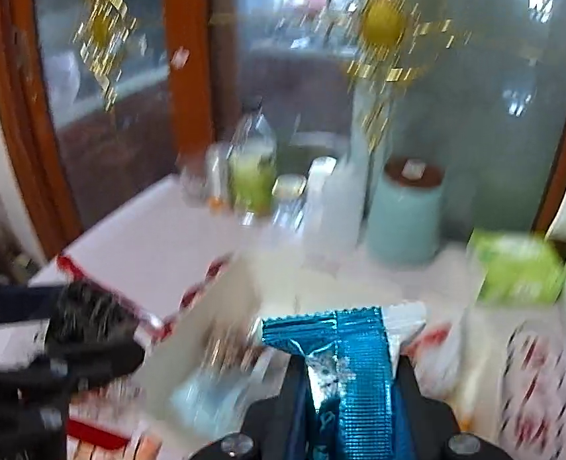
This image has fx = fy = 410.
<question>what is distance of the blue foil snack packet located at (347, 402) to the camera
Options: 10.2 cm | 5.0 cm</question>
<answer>10.2 cm</answer>
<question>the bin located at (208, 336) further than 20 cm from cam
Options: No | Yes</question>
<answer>Yes</answer>
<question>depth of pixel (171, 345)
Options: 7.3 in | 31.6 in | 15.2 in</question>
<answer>15.2 in</answer>
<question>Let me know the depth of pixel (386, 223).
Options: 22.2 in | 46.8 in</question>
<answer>22.2 in</answer>
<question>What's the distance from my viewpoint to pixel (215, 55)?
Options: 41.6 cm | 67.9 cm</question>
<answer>67.9 cm</answer>
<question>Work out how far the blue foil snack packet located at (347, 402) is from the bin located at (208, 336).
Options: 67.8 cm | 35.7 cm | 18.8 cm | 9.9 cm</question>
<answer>35.7 cm</answer>
